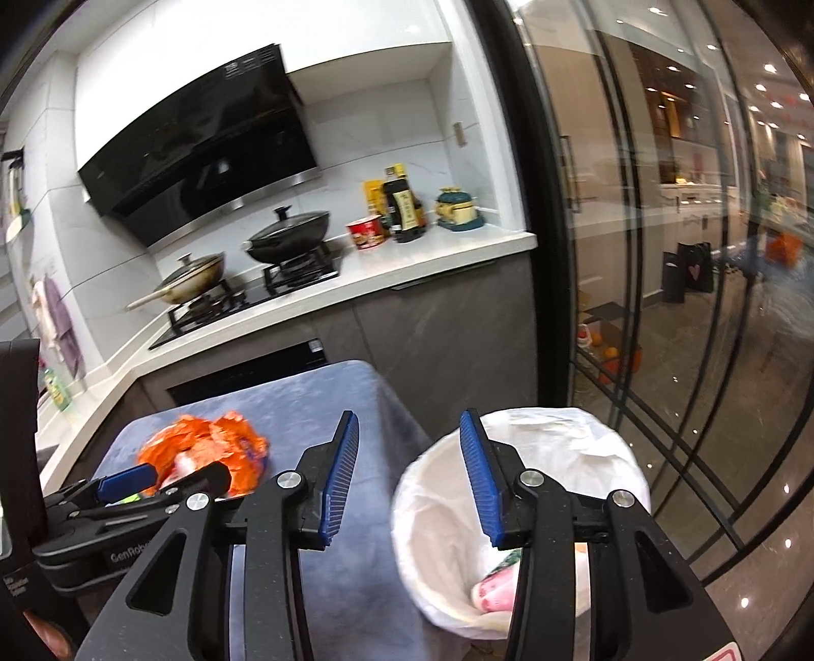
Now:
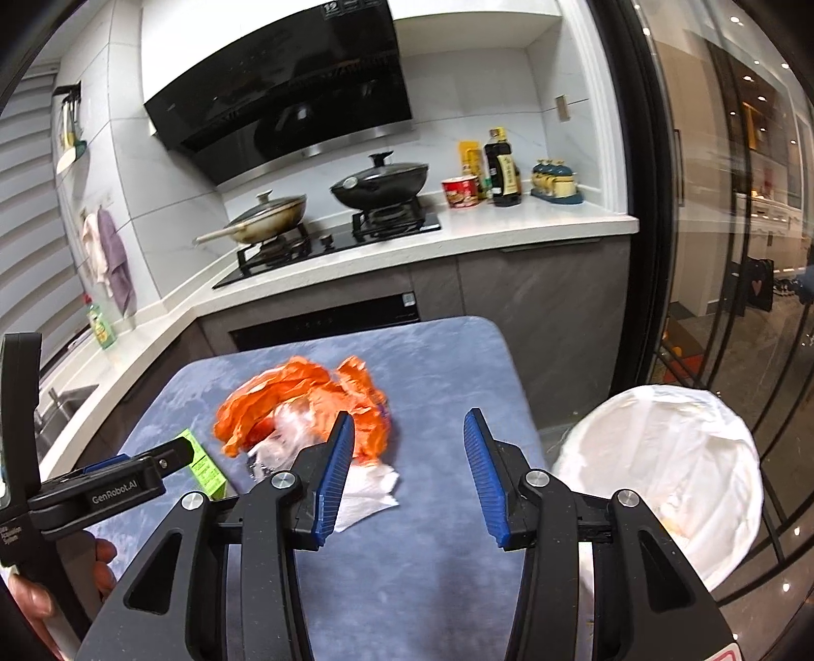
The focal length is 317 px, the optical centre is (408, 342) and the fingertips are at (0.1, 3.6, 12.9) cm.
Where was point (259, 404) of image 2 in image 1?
[165, 454]
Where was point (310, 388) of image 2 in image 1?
[196, 439]
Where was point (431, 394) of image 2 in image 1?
[302, 436]
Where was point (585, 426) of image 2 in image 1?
[426, 458]
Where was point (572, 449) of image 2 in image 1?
[411, 480]
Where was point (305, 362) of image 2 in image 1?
[191, 418]
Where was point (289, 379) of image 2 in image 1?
[180, 433]
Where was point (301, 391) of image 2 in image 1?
[191, 442]
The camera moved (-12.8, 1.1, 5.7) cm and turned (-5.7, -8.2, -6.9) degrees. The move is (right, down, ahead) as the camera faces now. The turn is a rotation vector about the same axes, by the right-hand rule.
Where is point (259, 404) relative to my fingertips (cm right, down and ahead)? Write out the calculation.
Same point in image 1: (165, 454)
Lens distortion: too large to triangulate
Estimated depth: about 29.2 cm
Right of the camera: about -15.1 cm
Down from the camera: about 6.3 cm
From the fingertips = (right, down, depth) - fingertips = (-15.1, 6.3, 29.2) - (0.1, 3.6, 12.9) = (-15.2, 2.7, 16.3) cm
Would the fingertips close on that exact spot? no
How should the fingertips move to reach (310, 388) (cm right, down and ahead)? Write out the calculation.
Same point in image 1: (196, 439)
Lens distortion: too large to triangulate
Estimated depth: about 29.9 cm
Right of the camera: about -9.7 cm
Down from the camera: about 4.5 cm
From the fingertips = (right, down, depth) - fingertips = (-9.7, 4.5, 29.9) - (0.1, 3.6, 12.9) = (-9.8, 0.9, 17.0) cm
Would the fingertips close on that exact spot? no
